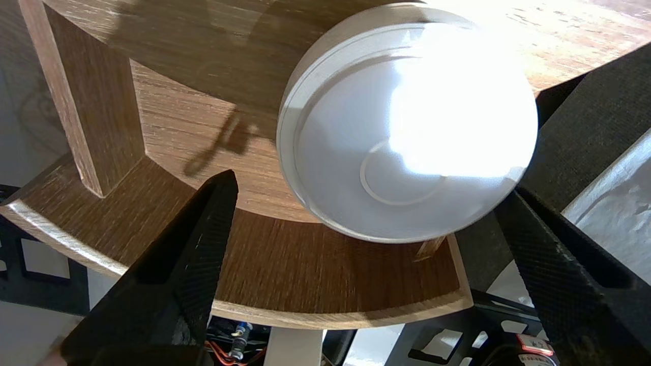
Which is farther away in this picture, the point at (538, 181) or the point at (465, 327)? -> the point at (538, 181)
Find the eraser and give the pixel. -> not in the image
